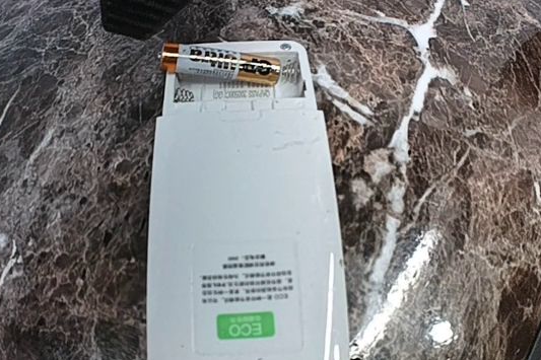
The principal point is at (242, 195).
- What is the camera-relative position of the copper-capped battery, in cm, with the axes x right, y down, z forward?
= (-1.6, -4.7, 11.3)
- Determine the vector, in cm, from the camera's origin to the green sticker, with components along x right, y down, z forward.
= (0.0, 3.4, 8.6)
